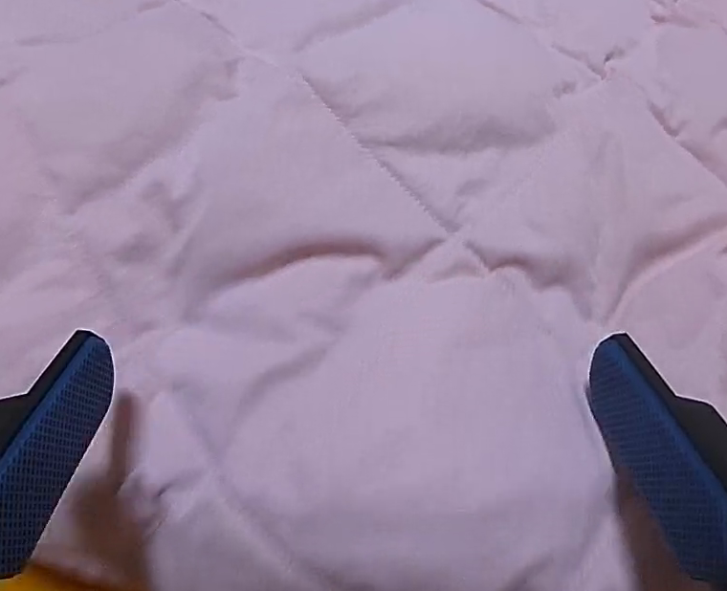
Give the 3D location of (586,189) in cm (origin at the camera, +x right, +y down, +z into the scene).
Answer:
(5.6, -2.5, 13.9)

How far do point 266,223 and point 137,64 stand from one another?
0.081 metres

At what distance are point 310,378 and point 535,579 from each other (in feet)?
0.201

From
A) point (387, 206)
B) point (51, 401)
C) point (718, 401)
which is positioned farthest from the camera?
point (387, 206)

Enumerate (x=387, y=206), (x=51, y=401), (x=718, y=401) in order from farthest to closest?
1. (x=387, y=206)
2. (x=718, y=401)
3. (x=51, y=401)

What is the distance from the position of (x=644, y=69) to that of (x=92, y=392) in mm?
176

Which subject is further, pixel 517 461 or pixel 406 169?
pixel 406 169

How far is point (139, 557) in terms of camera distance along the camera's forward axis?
0.116m

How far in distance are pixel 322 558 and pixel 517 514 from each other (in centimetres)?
3.9

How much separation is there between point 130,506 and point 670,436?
10.5 cm

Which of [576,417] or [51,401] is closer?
[51,401]

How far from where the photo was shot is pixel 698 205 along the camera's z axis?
0.133 meters

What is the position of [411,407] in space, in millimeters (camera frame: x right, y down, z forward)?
(9, 22, 115)

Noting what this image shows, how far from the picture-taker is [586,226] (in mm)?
135

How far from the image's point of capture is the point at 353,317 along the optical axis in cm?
12.5

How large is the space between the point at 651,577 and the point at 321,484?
0.069 m

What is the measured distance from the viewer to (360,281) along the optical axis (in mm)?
128

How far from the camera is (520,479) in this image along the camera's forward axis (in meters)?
0.111

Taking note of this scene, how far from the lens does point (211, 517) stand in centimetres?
11.2

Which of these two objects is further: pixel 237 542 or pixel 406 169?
pixel 406 169

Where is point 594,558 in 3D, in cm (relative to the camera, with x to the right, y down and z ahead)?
(4.4, 5.4, 10.1)

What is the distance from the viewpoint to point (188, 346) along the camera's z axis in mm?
124

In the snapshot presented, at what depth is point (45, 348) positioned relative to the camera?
125 millimetres
